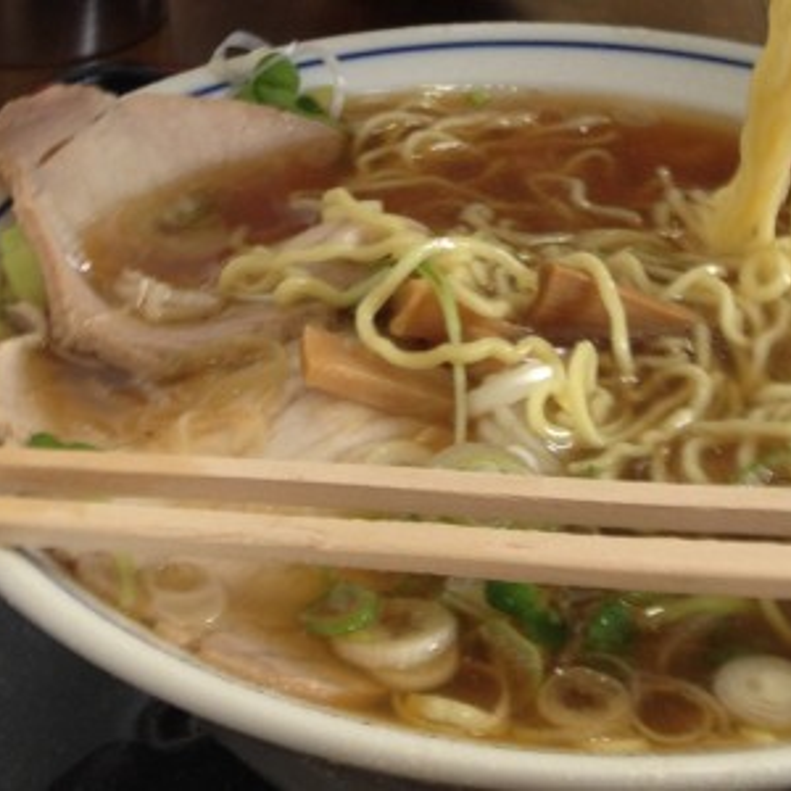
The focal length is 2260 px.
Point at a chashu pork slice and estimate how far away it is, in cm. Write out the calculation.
Position in the image: (114, 175)
Edges: (54, 85), (230, 357)
Span in pixels = √((230 - 54)² + (357 - 85)²) = 324 px
Physical span ≈ 5.2 cm
Depth = focal length · physical span / span in pixels = 2260 · 5.2 / 324 = 36.3 cm
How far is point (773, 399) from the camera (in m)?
0.363
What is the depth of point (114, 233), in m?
0.375
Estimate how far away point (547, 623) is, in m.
0.310
